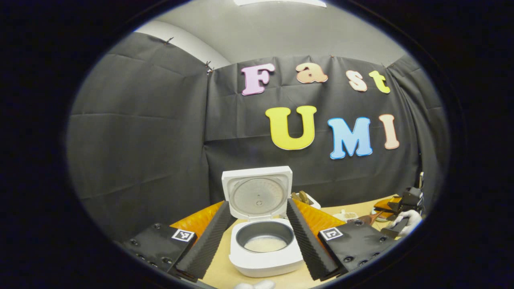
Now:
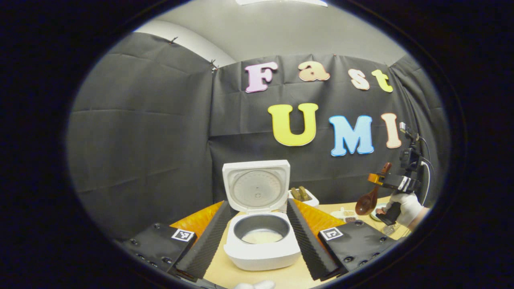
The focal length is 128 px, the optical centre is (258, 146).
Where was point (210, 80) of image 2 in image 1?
[205, 83]
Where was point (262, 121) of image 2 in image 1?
[259, 125]
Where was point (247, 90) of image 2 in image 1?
[243, 93]
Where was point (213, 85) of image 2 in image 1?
[209, 88]
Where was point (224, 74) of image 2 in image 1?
[219, 76]
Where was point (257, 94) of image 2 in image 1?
[254, 97]
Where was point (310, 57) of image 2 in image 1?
[307, 59]
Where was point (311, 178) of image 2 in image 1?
[310, 182]
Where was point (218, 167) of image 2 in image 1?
[215, 173]
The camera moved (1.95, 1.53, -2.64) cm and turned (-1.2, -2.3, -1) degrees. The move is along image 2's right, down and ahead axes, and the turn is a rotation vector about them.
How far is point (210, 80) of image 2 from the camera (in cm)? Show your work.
In image 1: (205, 83)
Lens distortion: too large to triangulate
Estimated depth ≈ 109.6 cm
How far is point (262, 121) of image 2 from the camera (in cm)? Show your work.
In image 1: (259, 125)
Lens distortion: small
Without the rotation = (259, 125) rotated by (1.2, 2.3, 1) degrees = (265, 122)
Shift in x = 265 - 262 = 3 px, too small to triangulate
Estimated depth ≈ 96.4 cm
